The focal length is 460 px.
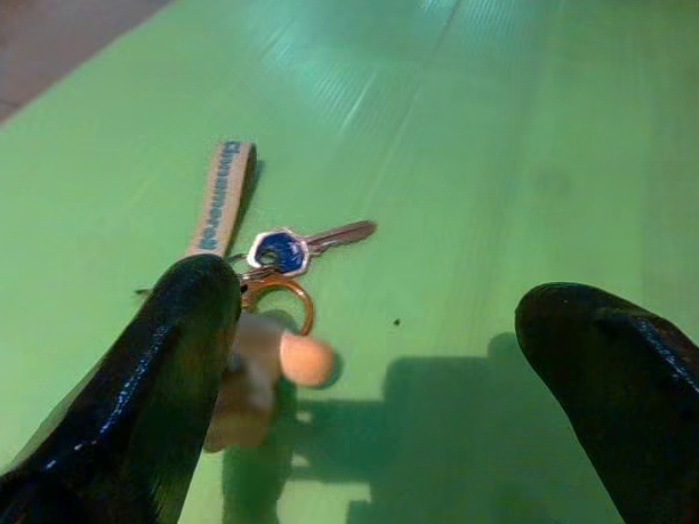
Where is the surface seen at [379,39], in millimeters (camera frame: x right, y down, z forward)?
(16, -119, 249)

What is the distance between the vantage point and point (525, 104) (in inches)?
8.71

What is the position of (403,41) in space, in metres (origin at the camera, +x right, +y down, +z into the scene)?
(0.029, -0.118, 0.248)

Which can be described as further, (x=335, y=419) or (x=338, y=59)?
(x=338, y=59)

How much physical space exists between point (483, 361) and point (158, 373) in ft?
0.353

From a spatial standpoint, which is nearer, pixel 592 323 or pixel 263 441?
pixel 592 323

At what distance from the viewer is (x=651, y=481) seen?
0.227ft

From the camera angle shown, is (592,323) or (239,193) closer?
(592,323)

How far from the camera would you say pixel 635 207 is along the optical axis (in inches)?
7.34

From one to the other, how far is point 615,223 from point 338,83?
137mm

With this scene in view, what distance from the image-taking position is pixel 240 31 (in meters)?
0.249

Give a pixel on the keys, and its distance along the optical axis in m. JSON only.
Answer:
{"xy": [272, 259], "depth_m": 0.162}

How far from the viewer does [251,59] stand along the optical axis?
9.22 inches

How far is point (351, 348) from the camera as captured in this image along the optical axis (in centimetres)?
14.6

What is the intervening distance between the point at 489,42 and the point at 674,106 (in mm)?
96

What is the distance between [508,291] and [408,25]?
0.172m

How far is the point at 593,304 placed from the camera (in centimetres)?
8.3

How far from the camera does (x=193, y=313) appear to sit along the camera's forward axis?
0.078m
